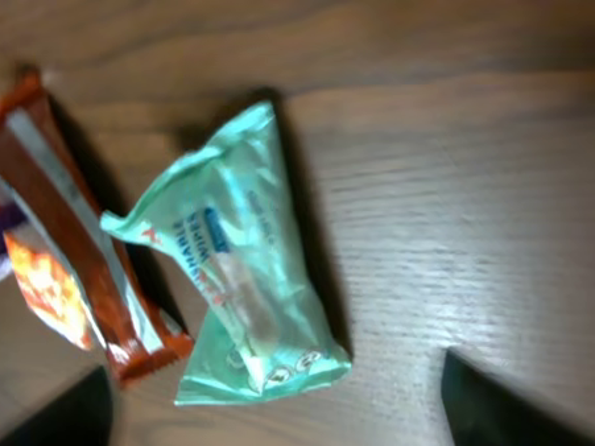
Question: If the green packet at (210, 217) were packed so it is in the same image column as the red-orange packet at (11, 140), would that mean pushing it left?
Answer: yes

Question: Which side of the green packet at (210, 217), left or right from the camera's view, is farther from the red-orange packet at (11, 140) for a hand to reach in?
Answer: right

